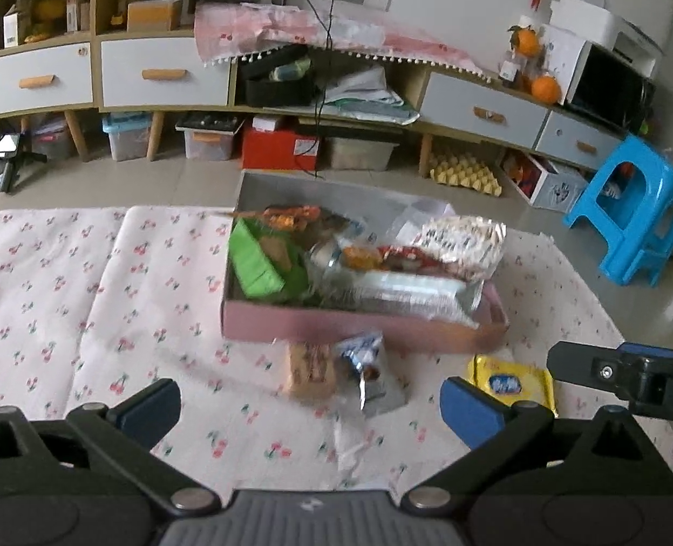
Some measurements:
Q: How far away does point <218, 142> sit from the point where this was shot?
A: 42.5 inches
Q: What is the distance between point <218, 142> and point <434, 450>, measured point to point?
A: 40.9 inches
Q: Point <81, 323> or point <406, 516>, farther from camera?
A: point <81, 323>
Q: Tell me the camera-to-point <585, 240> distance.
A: 51.1 inches
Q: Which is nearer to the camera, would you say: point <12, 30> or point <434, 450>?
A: point <434, 450>
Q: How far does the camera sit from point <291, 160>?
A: 44.7 inches
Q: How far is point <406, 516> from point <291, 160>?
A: 45.2 inches
